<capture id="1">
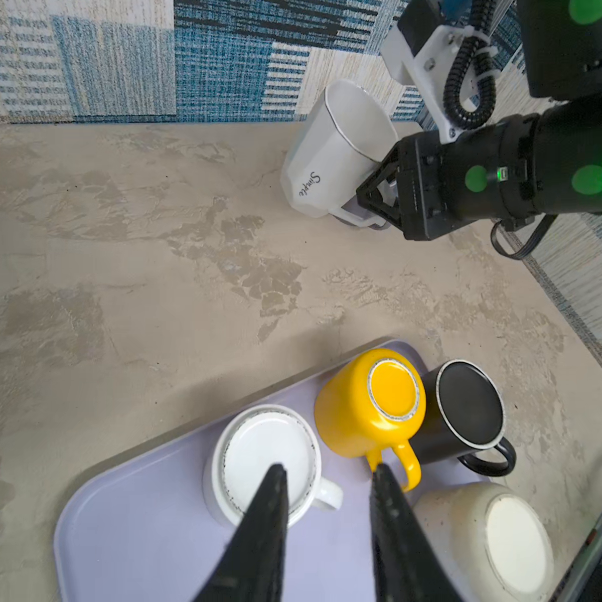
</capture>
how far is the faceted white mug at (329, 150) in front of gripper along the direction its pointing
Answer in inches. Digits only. 9.8
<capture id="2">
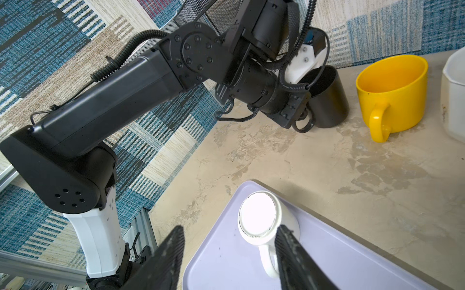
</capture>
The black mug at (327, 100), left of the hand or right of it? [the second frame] right
